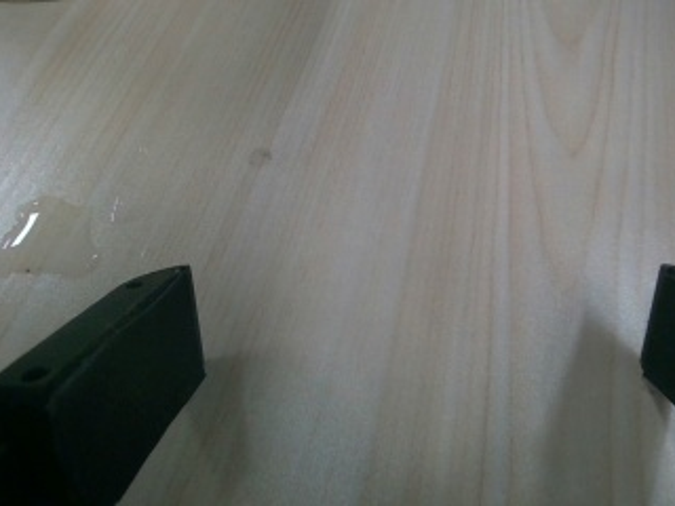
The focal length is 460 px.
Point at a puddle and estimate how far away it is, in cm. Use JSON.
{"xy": [47, 247], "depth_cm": 10.8}
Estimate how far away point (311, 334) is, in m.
0.099
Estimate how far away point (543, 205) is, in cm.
11.4
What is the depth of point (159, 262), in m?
0.107
